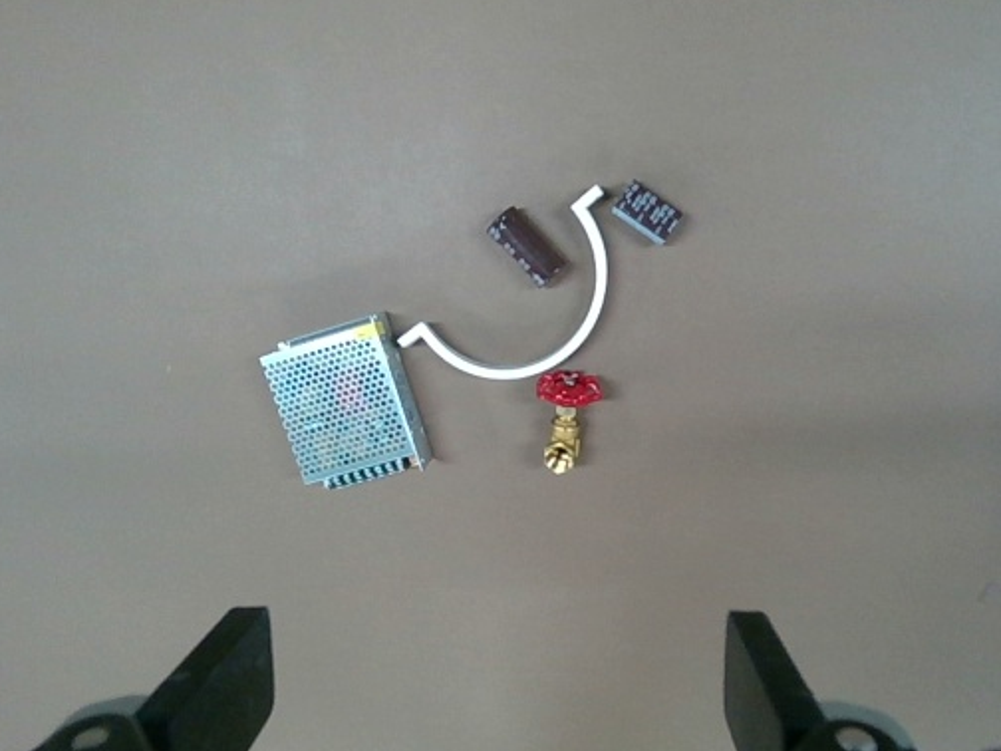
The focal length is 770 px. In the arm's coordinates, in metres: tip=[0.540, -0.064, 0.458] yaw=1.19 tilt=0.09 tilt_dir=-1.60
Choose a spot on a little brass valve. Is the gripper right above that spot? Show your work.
Little brass valve: pixel (565, 388)
Spot straight below the gripper: (583, 371)
Gap right in the image ≈ -0.013 m
Gap up in the image ≈ -0.010 m
Image right, in the arm's axes = (cos(yaw), sin(yaw)) = (cos(1.19), sin(1.19)) = (0.372, 0.928)
Image up, in the arm's axes = (-sin(yaw), cos(yaw)) = (-0.928, 0.372)
Move = gap right * image right + gap up * image up = -0.013 * (0.372, 0.928) + (-0.010) * (-0.928, 0.372) = (0.004, -0.016) m
Target = tip + move = (0.540, -0.064) + (0.004, -0.016) = (0.544, -0.080) m
Length of the move = sqrt(0.004^2 + (-0.016)^2) = 0.016 m
Lined up (within 0.02 m)? 0.016 < 0.02, so yes
